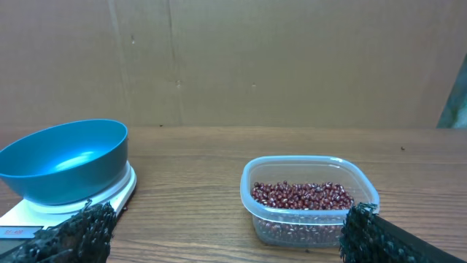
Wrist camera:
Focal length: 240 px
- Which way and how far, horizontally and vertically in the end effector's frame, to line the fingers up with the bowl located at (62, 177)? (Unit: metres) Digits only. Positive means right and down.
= -0.205, 0.099
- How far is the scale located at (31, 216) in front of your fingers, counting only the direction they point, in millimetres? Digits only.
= 170
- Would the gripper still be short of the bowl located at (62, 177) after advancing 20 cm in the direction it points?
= no
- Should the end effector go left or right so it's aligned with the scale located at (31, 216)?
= left
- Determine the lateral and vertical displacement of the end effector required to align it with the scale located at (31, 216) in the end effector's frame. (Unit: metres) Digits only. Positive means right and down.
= -0.275, 0.170
